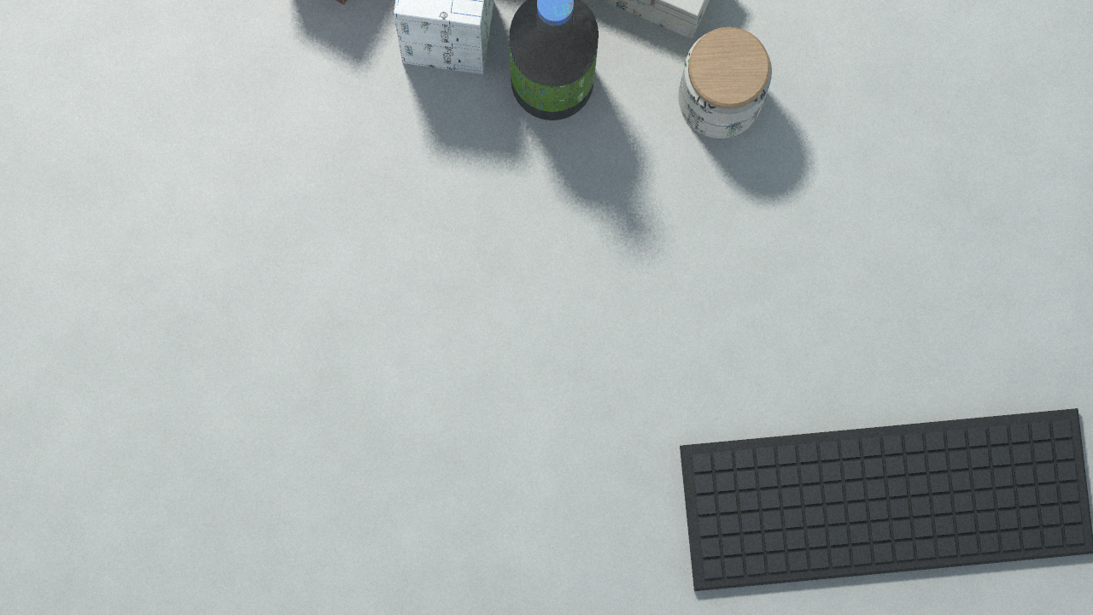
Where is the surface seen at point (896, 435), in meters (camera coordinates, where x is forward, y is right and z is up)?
(2.870, 0.312, -0.114)

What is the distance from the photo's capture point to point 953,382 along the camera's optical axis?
2.89 meters

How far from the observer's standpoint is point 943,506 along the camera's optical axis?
112.53 inches

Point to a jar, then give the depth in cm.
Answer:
[724,82], 278.6 cm

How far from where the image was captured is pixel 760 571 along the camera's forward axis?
2.85 metres

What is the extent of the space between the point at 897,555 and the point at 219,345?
635 millimetres

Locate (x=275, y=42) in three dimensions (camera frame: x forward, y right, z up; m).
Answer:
(2.930, -0.247, 0.242)

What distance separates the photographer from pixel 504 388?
2.89 meters

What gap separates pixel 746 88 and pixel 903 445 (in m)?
0.35

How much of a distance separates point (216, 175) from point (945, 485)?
713mm

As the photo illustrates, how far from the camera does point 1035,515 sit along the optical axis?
2.86 m

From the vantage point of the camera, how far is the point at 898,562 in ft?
9.36

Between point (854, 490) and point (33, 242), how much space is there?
2.530 feet

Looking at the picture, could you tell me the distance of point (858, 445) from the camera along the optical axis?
9.400 feet

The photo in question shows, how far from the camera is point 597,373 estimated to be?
9.481 feet
